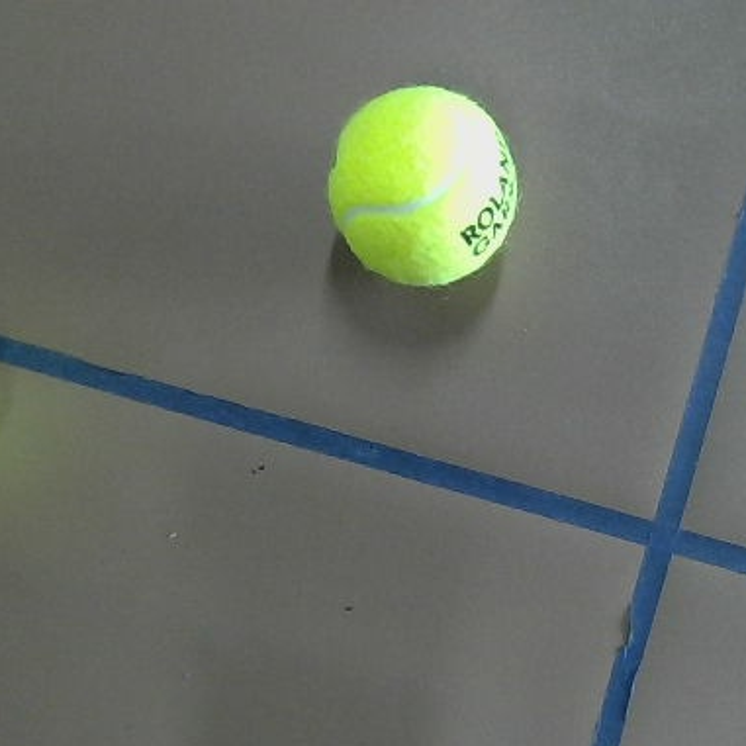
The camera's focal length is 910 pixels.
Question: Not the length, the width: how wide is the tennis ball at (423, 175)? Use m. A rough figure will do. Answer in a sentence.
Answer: To grasp the tennis ball at (423, 175), the gripper must open about 0.06 m.

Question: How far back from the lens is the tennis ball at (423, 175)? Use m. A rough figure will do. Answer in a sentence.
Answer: Relative to the camera, the tennis ball at (423, 175) sits at a depth of 0.30 m.

